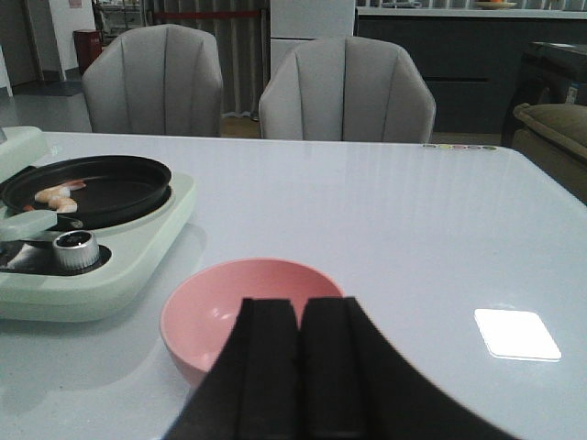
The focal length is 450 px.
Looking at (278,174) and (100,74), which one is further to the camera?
(100,74)

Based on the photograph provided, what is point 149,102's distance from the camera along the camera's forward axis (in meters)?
1.614

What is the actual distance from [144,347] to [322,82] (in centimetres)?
106.0

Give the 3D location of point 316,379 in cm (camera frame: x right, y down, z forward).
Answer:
(0.5, 3.1, 8.3)

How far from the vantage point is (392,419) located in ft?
0.223

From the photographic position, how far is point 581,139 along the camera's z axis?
1.266 m

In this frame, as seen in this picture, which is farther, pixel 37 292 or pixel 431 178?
pixel 431 178

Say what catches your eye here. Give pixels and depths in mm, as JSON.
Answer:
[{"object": "shrimp", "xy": [58, 194], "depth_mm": 492}, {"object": "pink bowl", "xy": [209, 307], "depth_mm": 372}]

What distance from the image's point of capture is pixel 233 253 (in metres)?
0.511

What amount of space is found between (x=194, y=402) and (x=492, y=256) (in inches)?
19.93

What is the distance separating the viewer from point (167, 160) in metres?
0.784

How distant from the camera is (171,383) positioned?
0.343 m

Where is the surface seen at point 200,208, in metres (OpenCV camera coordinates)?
(-0.123, -0.001, 0.614)

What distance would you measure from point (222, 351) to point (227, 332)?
0.298 meters

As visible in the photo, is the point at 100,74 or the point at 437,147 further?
the point at 100,74

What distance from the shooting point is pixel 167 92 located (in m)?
1.605

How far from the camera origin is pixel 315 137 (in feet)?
4.334

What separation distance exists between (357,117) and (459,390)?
3.456 feet
